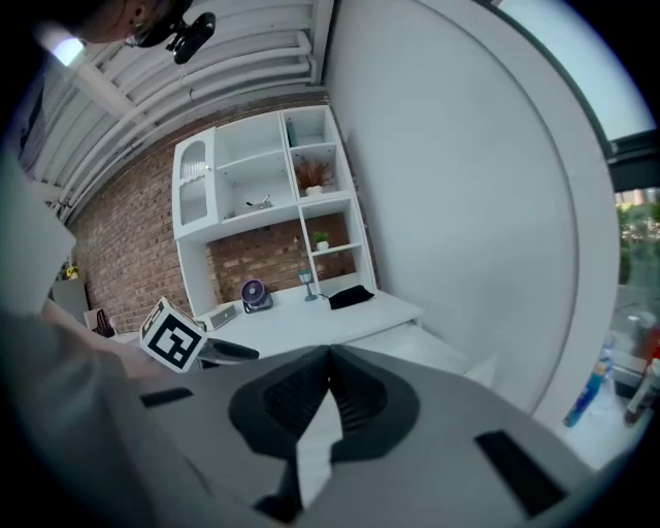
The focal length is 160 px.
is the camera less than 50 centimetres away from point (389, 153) No.
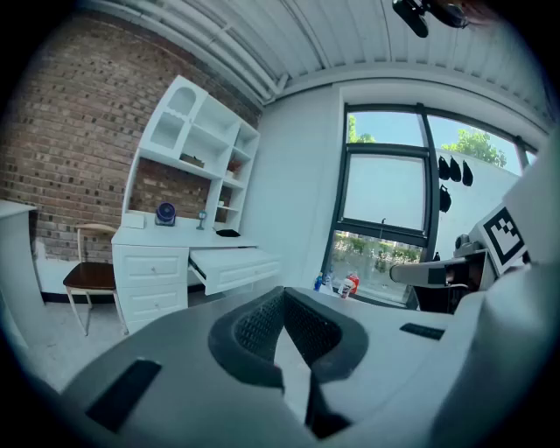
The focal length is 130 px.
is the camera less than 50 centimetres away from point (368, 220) No.
